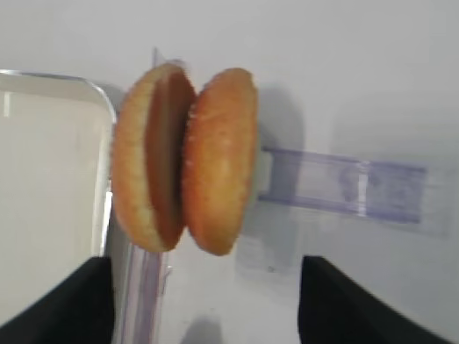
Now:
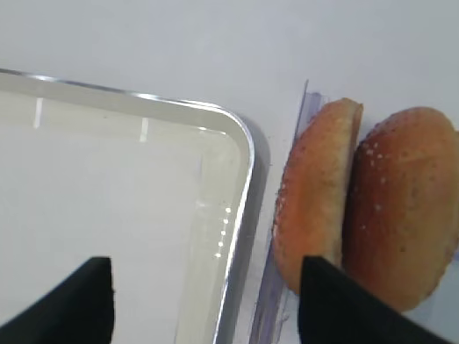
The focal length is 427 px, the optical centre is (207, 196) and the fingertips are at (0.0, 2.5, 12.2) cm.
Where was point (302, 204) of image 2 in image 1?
[116, 164]
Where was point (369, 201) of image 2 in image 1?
[185, 157]
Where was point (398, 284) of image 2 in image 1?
[209, 230]
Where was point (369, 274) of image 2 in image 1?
[189, 223]
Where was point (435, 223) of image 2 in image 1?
[227, 172]
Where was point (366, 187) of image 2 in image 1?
[185, 144]
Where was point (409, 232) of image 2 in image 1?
[209, 182]
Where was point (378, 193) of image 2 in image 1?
[188, 150]
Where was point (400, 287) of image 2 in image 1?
[212, 232]
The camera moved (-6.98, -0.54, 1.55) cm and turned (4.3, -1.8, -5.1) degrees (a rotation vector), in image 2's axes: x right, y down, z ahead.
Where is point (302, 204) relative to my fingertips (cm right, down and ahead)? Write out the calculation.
In image 1: (116, 164)
Lens distortion: small
Corrected for the turn = (116, 164) rotated by (-4.3, 1.8, 5.1) degrees = (132, 189)
Parallax in x = 132 - 302 = -170 px
Pixels from centre = 132 - 207 = -75 px
Depth = (focal length × move right - pixels from centre × move ahead) / parallax = (427 × (-6.98) - (-75) × 1.55) / (-170) = (-2980.46 - (-116.25)) / (-170) = -2864.21 / (-170) = 16.8 cm
Right of the camera = (x - centre x) × depth / focal length = (302 - 207) × 16.8 / 427 = 3.7 cm
Down from the camera = (y - centre y) × depth / focal length = (204 - 196) × 16.8 / 427 = 0.3 cm
From the fingertips = (right, down, depth) - fingertips = (3.7, 0.3, 16.8) - (0.0, 2.5, 12.2) = (3.7, -2.2, 4.6) cm
Between the fingers? no
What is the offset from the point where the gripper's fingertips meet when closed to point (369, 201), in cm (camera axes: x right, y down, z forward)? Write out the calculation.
In image 1: (185, 157)
Lens distortion: small
Corrected for the turn = (185, 157) rotated by (-4.3, 1.8, 5.1) degrees = (201, 188)
Parallax in x = 201 - 369 = -168 px
Pixels from centre = 201 - 207 = -6 px
Depth = (focal length × move right - pixels from centre × move ahead) / parallax = (427 × (-6.98) - (-6) × 1.55) / (-168) = (-2980.46 - (-9.3)) / (-168) = -2971.16 / (-168) = 17.7 cm
Right of the camera = (x - centre x) × depth / focal length = (369 - 207) × 17.7 / 427 = 6.7 cm
Down from the camera = (y - centre y) × depth / focal length = (201 - 196) × 17.7 / 427 = 0.2 cm
From the fingertips = (right, down, depth) - fingertips = (6.7, 0.2, 17.7) - (0.0, 2.5, 12.2) = (6.7, -2.3, 5.5) cm
Between the fingers? no
